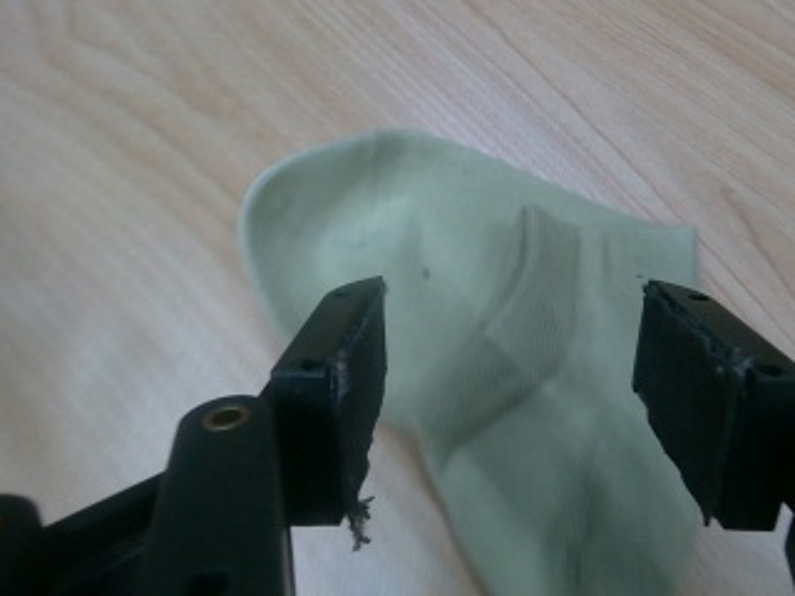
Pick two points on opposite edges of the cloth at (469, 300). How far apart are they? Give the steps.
Actual size ≈ 11.0 cm
Opposite edges: (469, 150), (469, 559)
Size in pixels = 559 − 150 = 409 px
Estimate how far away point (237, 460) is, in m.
0.059
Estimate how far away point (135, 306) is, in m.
0.151
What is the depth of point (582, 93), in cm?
16.7
